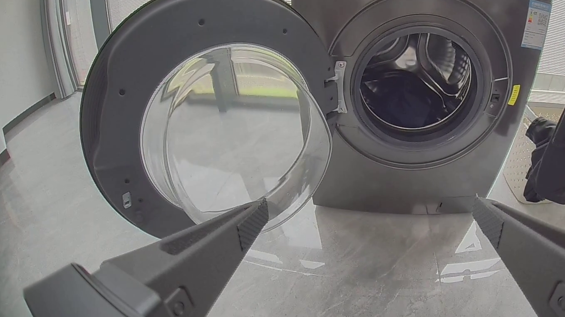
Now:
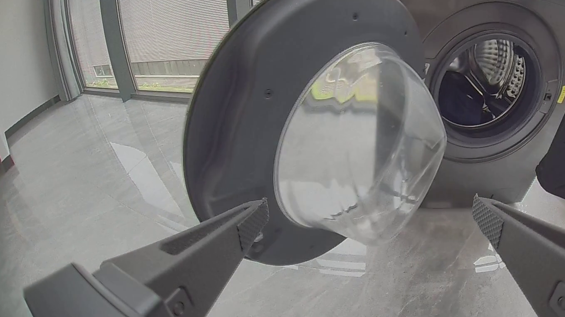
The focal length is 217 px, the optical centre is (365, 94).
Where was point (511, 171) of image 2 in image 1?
[462, 177]
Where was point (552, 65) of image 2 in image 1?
[498, 61]
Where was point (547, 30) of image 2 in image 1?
[487, 21]
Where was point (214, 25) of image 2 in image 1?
hidden
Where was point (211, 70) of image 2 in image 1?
[92, 72]
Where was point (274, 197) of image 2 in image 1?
[146, 176]
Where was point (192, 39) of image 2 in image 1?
hidden
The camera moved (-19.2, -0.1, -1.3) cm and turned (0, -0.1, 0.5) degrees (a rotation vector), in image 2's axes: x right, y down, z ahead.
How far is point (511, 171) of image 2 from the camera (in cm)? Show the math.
Match in image 1: (462, 177)
Lens distortion: too large to triangulate
Depth by eye ≈ 61.1 cm
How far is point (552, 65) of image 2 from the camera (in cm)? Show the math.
Match in image 1: (498, 61)
Lens distortion: too large to triangulate
Depth by eye ≈ 46.6 cm
